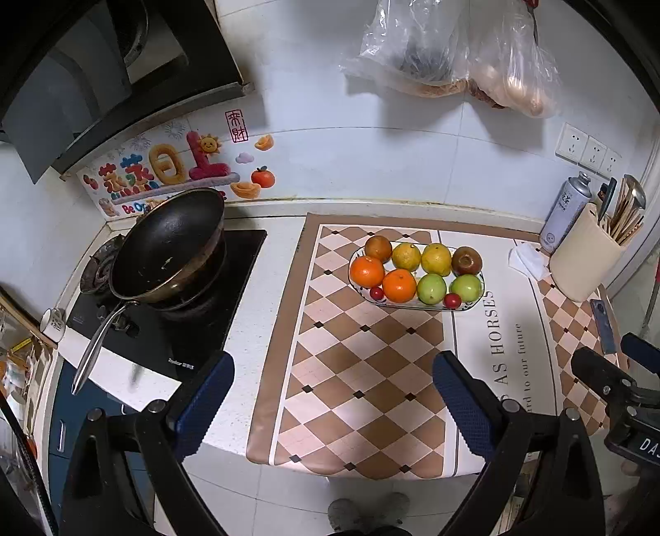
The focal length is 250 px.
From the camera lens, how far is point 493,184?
1.583 ft

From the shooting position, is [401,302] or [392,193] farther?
[392,193]

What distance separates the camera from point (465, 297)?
0.41 metres

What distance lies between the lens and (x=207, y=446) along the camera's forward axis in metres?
0.94

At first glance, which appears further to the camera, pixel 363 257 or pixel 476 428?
pixel 363 257

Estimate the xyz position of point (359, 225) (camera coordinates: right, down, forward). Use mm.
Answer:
(68, -132, 601)

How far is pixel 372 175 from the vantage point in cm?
53.3

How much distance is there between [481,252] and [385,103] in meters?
0.39

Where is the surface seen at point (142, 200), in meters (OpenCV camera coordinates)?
(-0.638, -0.267, 0.645)

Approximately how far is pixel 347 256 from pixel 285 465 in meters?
0.42

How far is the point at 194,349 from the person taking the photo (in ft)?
1.43

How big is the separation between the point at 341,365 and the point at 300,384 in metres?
0.08

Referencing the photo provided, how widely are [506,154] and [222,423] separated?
2.550ft

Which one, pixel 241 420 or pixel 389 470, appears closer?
pixel 389 470

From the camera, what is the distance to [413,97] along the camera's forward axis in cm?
36.8

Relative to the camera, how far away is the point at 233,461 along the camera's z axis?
89.7cm

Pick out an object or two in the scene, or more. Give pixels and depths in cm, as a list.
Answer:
- black wok (169, 243): 52.9 cm
- oval plate (474, 306): 44.1 cm

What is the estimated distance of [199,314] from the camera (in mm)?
479
